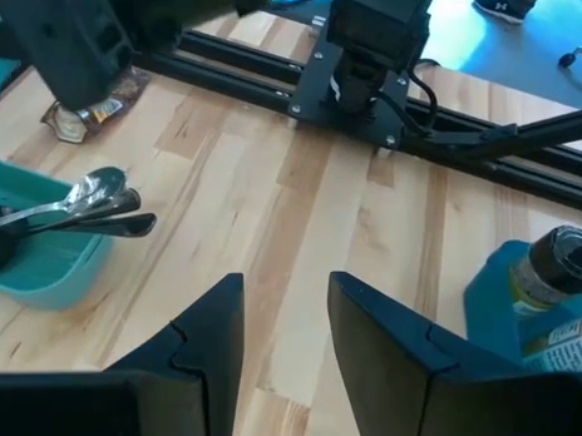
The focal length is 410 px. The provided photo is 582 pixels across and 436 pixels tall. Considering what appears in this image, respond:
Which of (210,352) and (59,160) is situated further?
(59,160)

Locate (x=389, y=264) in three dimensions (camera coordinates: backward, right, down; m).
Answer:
(-0.385, 0.090, 0.044)

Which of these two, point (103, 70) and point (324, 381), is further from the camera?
point (324, 381)

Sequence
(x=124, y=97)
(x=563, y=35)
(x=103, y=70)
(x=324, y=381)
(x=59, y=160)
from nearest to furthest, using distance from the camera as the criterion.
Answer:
(x=103, y=70)
(x=324, y=381)
(x=59, y=160)
(x=124, y=97)
(x=563, y=35)

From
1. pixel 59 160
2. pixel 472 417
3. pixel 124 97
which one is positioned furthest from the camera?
pixel 124 97

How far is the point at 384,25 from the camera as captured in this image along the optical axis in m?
0.363

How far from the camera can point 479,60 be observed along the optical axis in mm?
2101

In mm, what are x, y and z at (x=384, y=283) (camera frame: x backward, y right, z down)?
(-373, 83, 59)

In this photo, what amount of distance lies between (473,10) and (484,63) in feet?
1.658

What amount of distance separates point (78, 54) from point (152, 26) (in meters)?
0.068

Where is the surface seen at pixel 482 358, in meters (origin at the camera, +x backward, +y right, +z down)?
(-0.065, 0.029, 0.022)

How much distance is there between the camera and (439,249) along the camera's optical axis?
406 millimetres

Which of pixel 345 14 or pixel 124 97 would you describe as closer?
pixel 345 14

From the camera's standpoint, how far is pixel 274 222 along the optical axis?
0.387m

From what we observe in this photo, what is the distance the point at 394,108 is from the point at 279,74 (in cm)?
15.1

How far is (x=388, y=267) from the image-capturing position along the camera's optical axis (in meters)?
0.383

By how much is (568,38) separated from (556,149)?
2425 millimetres

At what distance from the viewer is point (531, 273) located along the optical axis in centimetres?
30.7

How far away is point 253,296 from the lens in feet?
1.122

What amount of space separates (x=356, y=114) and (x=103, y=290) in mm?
313

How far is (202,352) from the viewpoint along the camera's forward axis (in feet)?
0.206

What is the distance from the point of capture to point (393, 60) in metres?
0.390

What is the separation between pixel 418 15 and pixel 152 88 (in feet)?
0.944
